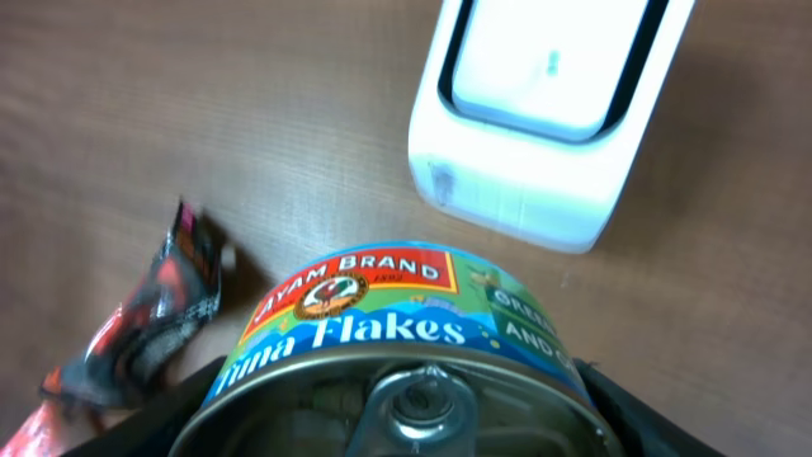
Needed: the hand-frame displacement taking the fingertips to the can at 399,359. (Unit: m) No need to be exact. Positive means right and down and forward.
[+0.00, -0.03, -0.03]
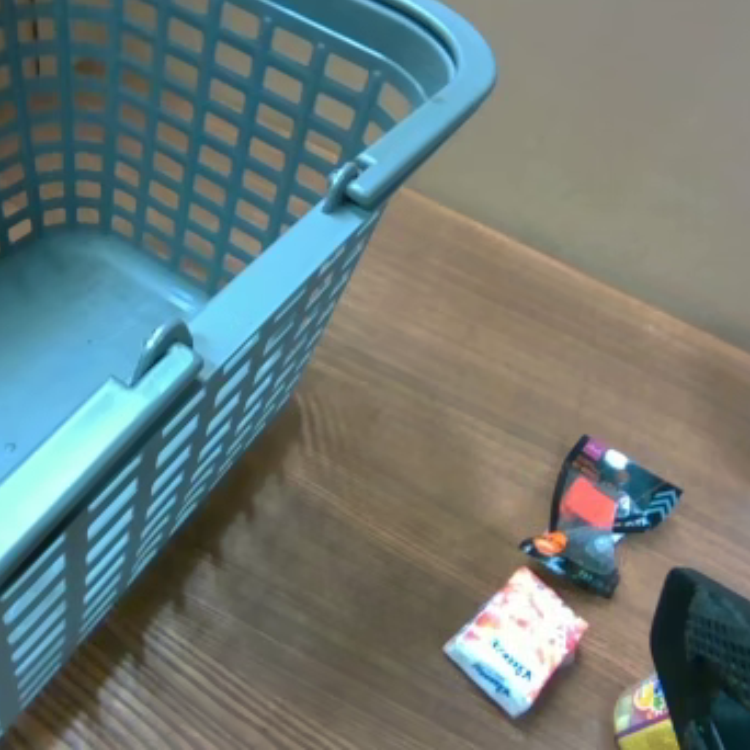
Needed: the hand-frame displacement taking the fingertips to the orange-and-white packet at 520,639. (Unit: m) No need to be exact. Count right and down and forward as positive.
[+0.13, +0.25, +0.23]
